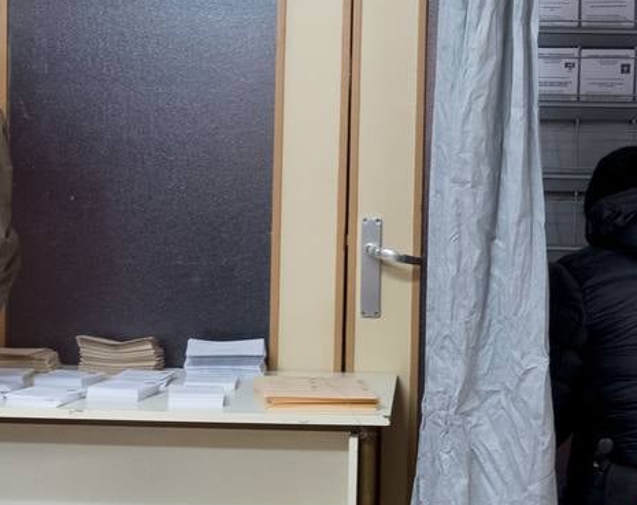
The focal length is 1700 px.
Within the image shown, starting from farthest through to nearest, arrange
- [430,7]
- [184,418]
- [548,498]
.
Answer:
[430,7]
[184,418]
[548,498]

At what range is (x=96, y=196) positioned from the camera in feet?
13.1

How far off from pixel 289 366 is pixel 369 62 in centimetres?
74

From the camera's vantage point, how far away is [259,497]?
3465mm

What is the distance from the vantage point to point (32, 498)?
3.47 m

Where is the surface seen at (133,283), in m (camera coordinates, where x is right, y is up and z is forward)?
(-0.44, -0.07, 4.01)

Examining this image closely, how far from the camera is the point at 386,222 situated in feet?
13.1

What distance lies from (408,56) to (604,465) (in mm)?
1380

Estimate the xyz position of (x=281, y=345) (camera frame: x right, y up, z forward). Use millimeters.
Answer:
(-87, -220, 4008)

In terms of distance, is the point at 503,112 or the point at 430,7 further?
the point at 430,7

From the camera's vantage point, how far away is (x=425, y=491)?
2.84 m

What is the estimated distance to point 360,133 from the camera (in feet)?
13.0

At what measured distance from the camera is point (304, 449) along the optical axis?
345cm

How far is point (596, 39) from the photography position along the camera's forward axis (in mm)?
3604

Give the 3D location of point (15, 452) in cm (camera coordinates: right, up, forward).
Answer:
(-62, -41, 347)

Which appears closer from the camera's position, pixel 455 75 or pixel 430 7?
pixel 455 75

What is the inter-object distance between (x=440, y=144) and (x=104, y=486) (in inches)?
44.8

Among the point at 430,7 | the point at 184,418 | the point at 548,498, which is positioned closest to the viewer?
the point at 548,498

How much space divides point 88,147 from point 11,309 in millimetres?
426

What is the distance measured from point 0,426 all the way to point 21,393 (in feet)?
0.29

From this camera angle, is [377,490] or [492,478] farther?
[377,490]

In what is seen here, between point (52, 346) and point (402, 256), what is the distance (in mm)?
857

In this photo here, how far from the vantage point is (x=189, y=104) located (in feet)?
13.1
